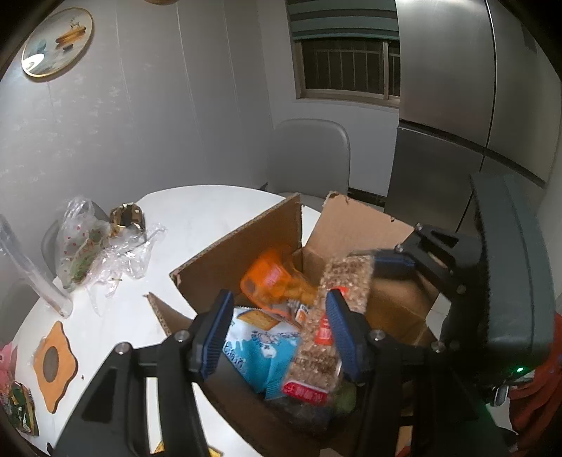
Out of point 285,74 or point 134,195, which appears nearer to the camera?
point 134,195

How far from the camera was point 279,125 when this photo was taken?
95.3 cm

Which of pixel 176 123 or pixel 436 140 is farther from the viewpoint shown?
pixel 176 123

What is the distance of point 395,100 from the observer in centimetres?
119.5

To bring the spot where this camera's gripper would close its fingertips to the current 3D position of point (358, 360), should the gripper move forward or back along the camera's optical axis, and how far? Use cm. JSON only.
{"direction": "back", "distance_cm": 6.3}

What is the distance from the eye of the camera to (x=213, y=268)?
6.20 inches

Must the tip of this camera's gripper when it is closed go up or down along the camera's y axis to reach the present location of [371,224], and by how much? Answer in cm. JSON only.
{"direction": "up", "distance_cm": 4.7}

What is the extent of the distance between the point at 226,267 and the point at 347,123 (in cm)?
171.0

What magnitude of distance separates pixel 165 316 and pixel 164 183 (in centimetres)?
121.7

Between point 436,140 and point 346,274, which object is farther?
point 436,140

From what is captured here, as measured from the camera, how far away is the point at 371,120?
1.36 m

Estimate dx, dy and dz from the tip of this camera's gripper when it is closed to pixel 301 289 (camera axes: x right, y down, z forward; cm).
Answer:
(2.2, 1.6, 7.8)

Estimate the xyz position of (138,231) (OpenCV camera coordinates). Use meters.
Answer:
(-0.341, -0.015, 0.438)

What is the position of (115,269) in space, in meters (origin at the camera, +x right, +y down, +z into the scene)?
(-0.373, 0.071, 0.379)

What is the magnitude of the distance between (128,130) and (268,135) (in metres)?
1.27

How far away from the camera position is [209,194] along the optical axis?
58.5 cm

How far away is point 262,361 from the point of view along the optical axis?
0.14 meters

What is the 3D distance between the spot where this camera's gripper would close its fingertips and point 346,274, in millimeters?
59

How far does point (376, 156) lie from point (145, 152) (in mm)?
1642

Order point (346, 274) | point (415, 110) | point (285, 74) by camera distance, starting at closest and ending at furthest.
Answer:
point (346, 274) < point (415, 110) < point (285, 74)

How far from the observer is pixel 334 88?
139.3 cm

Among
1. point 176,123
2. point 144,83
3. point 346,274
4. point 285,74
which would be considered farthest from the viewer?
point 285,74

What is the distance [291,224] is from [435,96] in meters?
0.87

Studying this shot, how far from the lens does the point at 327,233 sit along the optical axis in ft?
0.71

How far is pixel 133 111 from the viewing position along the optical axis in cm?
76.4

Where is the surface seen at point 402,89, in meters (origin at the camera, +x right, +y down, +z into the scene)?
(0.488, -0.590, 0.603)

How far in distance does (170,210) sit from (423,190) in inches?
39.68
